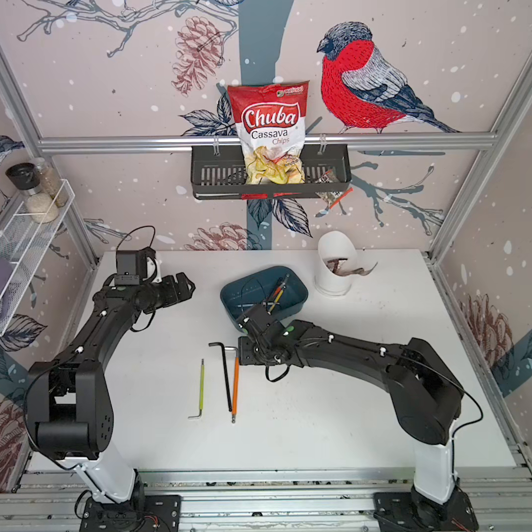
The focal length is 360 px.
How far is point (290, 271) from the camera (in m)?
1.11
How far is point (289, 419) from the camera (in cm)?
88.0
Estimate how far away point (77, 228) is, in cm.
115.0
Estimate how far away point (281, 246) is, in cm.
125.8
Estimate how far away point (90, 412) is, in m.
0.47
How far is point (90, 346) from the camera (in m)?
0.52
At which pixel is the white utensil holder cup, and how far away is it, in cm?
(336, 251), 107.6 cm
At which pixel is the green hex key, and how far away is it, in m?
(203, 369), 0.964 m
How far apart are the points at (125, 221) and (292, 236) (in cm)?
56.2
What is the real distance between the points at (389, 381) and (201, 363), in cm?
58.2
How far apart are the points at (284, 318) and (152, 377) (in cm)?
40.5
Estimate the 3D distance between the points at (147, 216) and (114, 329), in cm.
66.0
